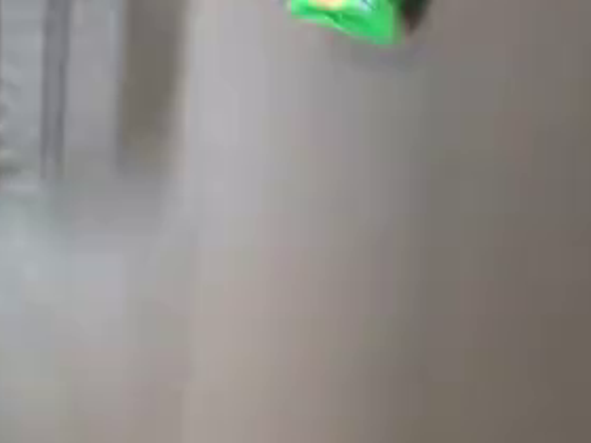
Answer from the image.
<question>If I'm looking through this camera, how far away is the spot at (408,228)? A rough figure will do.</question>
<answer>It's 51cm away.</answer>
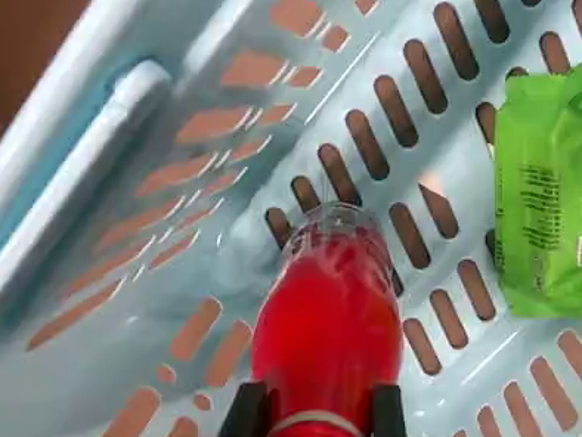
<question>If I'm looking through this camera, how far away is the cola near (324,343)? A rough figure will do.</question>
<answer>It's 16cm away.</answer>
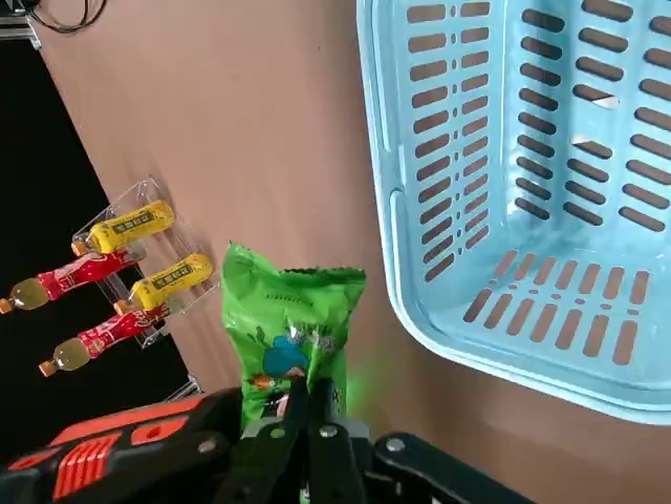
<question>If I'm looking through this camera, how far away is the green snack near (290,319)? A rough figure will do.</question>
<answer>It's 15cm away.</answer>
